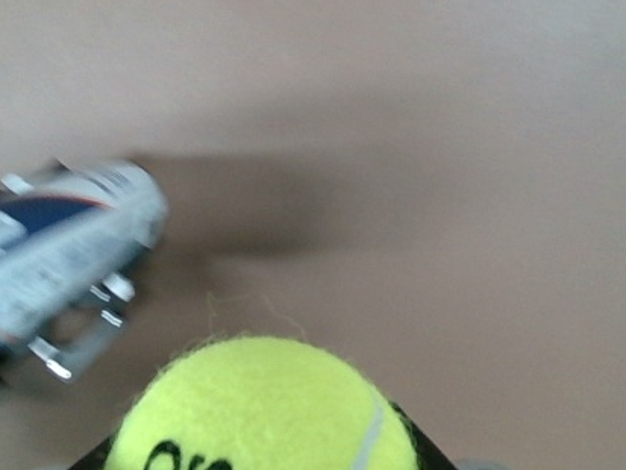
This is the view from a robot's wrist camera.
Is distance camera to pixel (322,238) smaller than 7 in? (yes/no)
No.
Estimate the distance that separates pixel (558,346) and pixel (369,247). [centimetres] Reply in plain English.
The segment joining pixel (558,346) and pixel (369,247) has a length of 15.7 cm.
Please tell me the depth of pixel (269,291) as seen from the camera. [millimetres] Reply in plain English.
The depth of pixel (269,291) is 471 mm.
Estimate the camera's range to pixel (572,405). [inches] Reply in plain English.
Pixel (572,405) lies at roughly 17.6 in from the camera.
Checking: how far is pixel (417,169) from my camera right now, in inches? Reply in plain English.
In camera coordinates, pixel (417,169) has a depth of 16.4 in.
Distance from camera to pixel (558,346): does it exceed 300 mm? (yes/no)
Yes.
